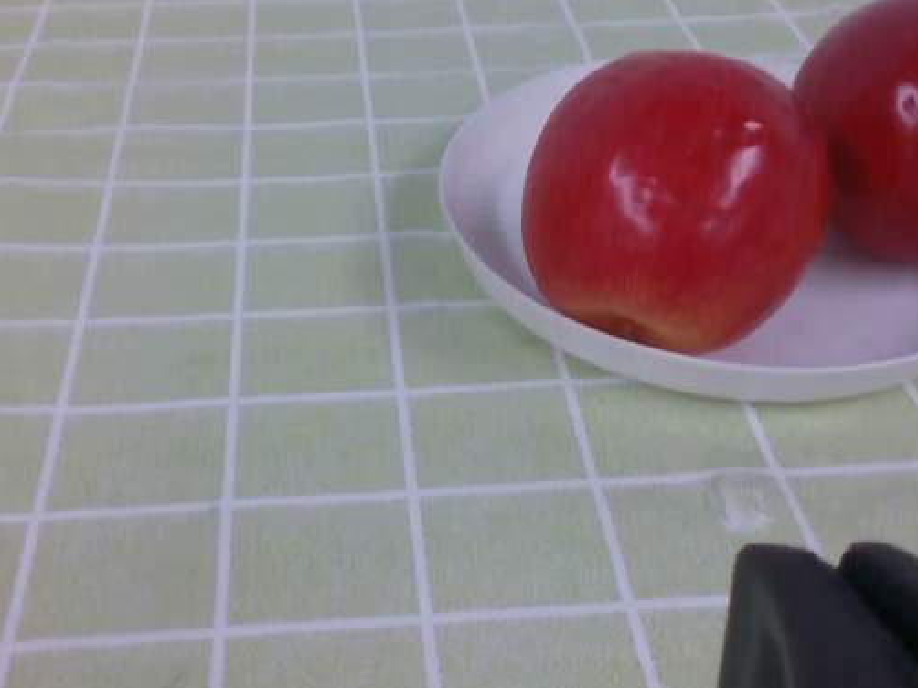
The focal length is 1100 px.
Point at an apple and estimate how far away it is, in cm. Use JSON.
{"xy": [679, 187], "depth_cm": 27.6}
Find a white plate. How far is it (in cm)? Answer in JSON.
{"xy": [865, 324], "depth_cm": 33.3}
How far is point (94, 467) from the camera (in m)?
0.298
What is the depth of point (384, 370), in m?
0.326
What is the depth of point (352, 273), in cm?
36.1
